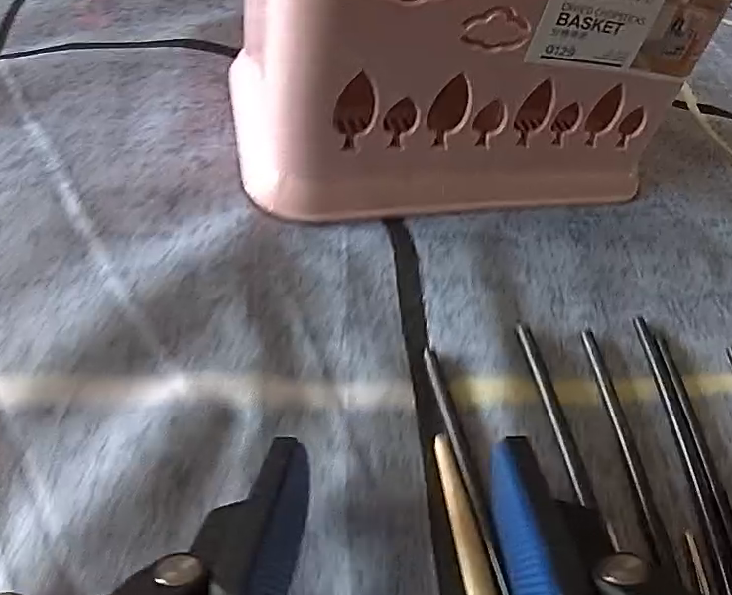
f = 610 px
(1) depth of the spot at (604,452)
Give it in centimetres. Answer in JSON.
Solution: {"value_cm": 14.7}
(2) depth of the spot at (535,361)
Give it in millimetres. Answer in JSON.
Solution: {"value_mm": 159}
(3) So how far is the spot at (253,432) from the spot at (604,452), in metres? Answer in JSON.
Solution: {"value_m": 0.089}
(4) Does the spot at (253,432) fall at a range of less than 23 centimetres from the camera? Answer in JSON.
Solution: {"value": true}
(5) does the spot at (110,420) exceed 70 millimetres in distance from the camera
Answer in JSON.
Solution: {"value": true}
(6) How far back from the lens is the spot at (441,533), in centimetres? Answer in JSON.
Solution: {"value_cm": 13.0}
